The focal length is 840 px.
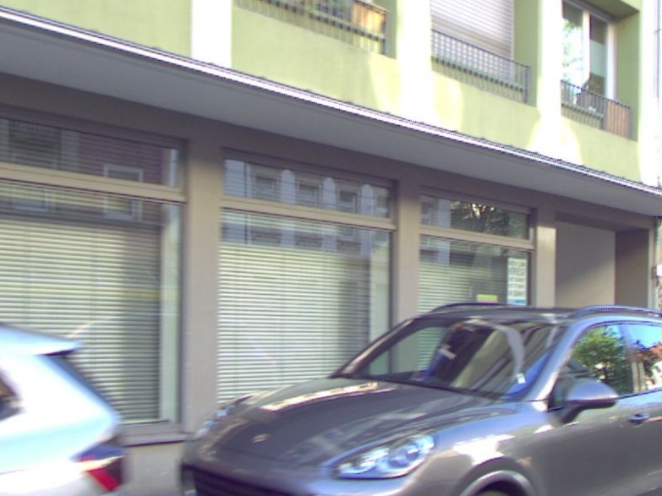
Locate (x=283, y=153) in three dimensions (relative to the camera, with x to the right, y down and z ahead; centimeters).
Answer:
(-48, -89, 844)

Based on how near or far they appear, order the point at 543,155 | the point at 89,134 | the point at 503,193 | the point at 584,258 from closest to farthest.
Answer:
the point at 89,134 < the point at 543,155 < the point at 503,193 < the point at 584,258

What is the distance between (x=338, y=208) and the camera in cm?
903

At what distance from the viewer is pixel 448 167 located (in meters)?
10.2

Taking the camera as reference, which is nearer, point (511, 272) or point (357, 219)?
point (357, 219)

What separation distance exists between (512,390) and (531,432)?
364 millimetres

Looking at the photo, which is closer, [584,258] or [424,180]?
[424,180]

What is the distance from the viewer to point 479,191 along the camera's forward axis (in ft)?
35.2

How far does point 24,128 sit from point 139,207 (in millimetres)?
1277

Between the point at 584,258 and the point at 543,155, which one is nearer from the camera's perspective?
the point at 543,155

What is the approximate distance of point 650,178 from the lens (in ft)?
45.3

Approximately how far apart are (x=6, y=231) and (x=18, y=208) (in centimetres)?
22

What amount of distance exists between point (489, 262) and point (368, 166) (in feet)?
10.2

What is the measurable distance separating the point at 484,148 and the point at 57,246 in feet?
15.4

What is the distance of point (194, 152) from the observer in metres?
7.67

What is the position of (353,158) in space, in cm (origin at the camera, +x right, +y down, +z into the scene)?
(23, -91, 914)

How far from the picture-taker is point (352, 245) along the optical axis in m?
9.77

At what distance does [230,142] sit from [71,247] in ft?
5.77

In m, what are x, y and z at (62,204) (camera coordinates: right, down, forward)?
(-2.33, -0.37, 7.21)

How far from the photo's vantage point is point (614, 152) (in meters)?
13.1

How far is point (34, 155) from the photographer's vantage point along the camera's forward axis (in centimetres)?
707

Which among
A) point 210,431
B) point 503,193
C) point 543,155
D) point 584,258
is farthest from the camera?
point 584,258

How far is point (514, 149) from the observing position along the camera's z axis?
31.0 ft
